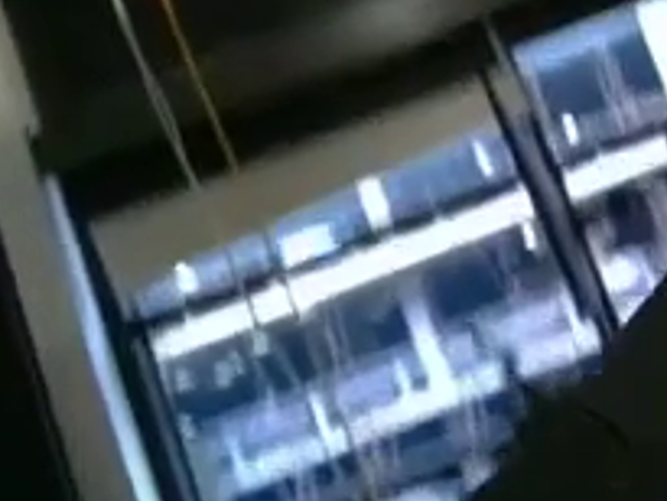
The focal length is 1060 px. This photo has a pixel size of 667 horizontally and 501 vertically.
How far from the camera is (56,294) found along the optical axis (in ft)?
8.86

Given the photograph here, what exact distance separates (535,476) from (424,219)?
2683 millimetres

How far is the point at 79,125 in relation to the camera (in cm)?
272.2

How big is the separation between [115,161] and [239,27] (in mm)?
474

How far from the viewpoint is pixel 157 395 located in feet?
9.56

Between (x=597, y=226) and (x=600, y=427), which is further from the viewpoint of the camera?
(x=597, y=226)

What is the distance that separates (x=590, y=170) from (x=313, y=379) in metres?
0.88

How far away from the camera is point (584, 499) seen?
0.200 ft

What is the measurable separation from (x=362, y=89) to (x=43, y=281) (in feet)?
2.80

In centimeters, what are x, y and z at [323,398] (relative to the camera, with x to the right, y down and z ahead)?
(-0.9, 37.0, 282.6)

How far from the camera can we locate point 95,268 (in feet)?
9.38

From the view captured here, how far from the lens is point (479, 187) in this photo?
2704 millimetres

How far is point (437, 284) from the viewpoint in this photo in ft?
9.03

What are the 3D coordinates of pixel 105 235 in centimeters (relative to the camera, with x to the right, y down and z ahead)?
(-53.9, -4.6, 286.1)

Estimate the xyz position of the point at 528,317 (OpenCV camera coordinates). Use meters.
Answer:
(0.499, 0.174, 2.713)

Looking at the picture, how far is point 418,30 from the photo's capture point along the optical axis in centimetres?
259.3

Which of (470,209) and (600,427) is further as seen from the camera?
(470,209)

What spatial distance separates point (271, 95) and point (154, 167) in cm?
35.9

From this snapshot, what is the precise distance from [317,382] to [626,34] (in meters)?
1.19

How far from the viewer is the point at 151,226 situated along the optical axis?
283.9 cm
